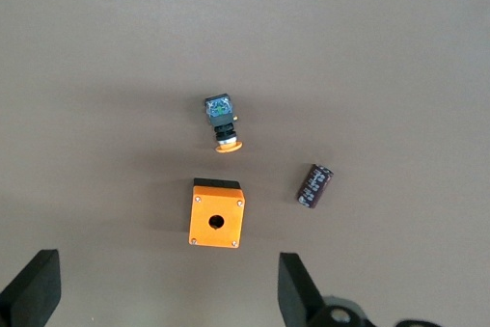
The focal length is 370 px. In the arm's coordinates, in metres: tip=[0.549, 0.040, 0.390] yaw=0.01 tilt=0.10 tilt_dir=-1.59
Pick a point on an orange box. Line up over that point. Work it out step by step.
Orange box: pixel (217, 213)
Spot straight below the gripper: (187, 109)
Error right in the image ~ 0.040 m
Error up in the image ~ -0.137 m
Image right, in the arm's axes = (cos(yaw), sin(yaw)) = (cos(0.01), sin(0.01)) = (1.000, 0.010)
Image up, in the arm's axes = (-sin(yaw), cos(yaw)) = (-0.010, 1.000)
Move = error right * image right + error up * image up = 0.040 * (1.000, 0.010) + (-0.137) * (-0.010, 1.000) = (0.041, -0.137) m
Target = tip + move = (0.549, 0.040) + (0.041, -0.137) = (0.590, -0.097) m
Distance to move = sqrt(0.041**2 + (-0.137)**2) = 0.143 m
Lined up before moving (within 0.02 m)? 0.143 >= 0.02, so no
